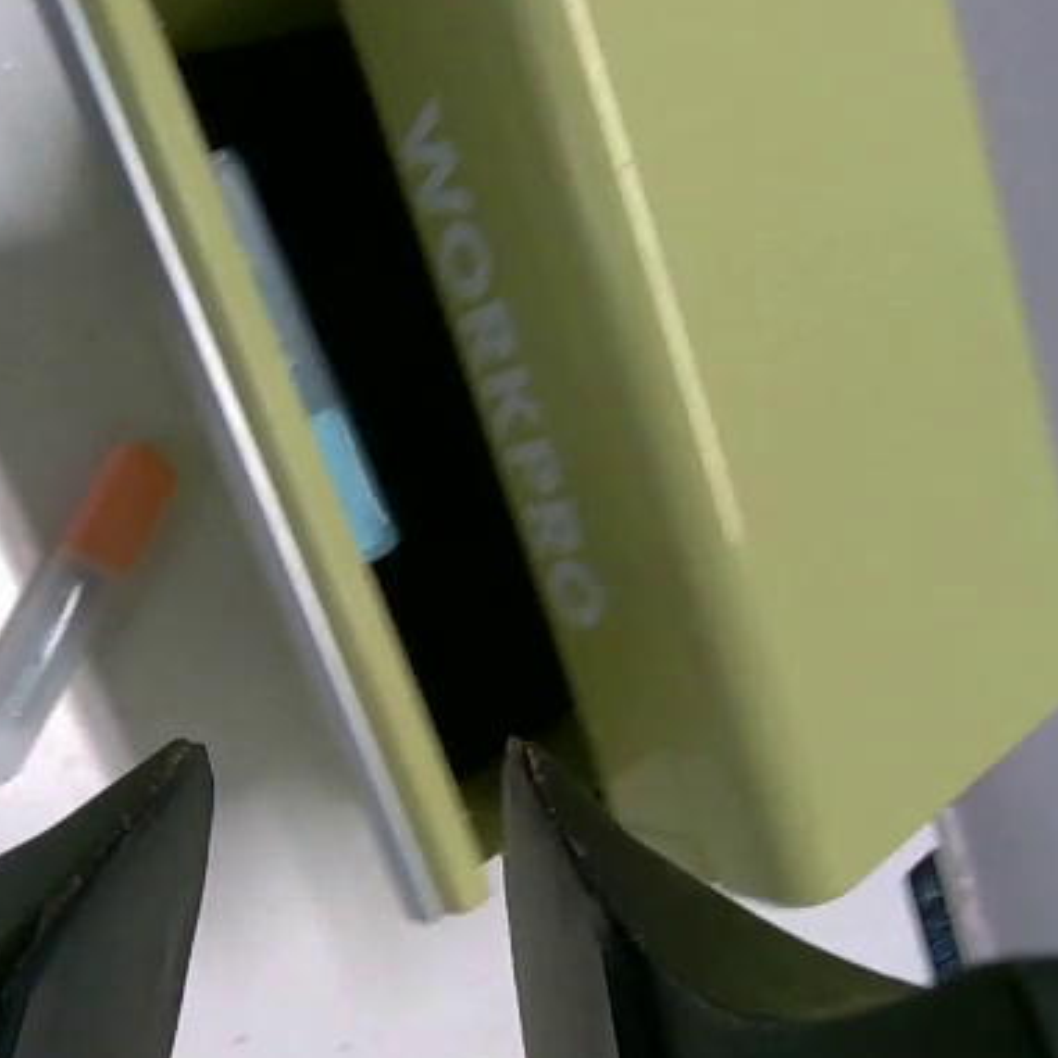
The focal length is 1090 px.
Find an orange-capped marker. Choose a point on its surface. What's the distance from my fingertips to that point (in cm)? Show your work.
Where the fingertips would meet: at (354, 768), depth ≈ 14.9 cm
Orange-capped marker: at (70, 595), depth ≈ 35.5 cm
Forward = object depth − fingertip depth = 35.5 − 14.9 = 20.6 cm
Right of the fingertips ≈ -10.1 cm
Down from the fingertips ≈ -3.3 cm
Total distance = √(forward² + right² + down²) = √(20.6² + (-10.1)² + (-3.3)²) = 23.2 cm
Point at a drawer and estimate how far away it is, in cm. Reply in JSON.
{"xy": [698, 192], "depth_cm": 23.3}
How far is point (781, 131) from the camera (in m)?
0.245
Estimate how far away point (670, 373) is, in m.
0.231
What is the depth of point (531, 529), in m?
0.278
